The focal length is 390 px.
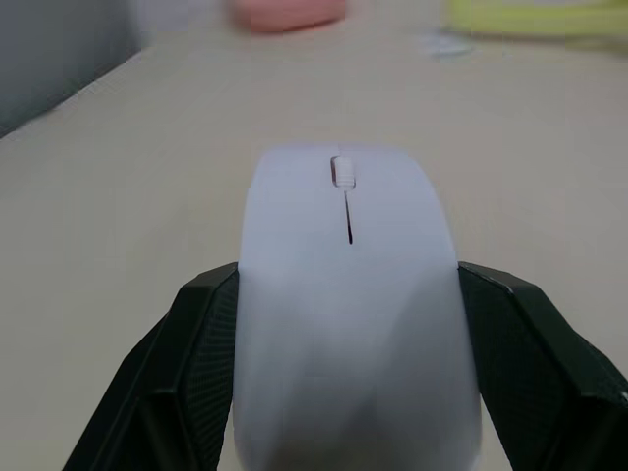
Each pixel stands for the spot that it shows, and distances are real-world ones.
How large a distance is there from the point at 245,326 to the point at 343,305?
0.071 feet

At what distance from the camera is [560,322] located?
6.6 cm

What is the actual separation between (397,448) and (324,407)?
0.052 ft

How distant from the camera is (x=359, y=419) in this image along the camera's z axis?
75 mm

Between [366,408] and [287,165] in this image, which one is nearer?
[366,408]

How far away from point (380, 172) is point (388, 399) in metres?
0.07

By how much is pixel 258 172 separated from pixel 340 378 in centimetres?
6.5

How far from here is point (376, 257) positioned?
92 mm

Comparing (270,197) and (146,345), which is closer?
(146,345)

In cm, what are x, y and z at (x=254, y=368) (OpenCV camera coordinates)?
(-1.2, 2.7, 8.0)

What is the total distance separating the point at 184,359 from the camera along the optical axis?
0.06 m

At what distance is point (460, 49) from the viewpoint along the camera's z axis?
0.38 metres

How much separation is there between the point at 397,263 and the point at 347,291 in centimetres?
1.5

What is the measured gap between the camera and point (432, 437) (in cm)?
7.5

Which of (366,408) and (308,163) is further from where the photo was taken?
(308,163)

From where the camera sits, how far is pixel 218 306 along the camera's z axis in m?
0.07

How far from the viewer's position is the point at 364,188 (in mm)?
109

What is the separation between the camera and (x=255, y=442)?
0.08 meters

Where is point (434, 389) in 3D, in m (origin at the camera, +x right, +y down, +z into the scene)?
(0.024, 0.031, 0.078)

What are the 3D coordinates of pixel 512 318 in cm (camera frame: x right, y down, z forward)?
(3.6, 1.5, 7.0)
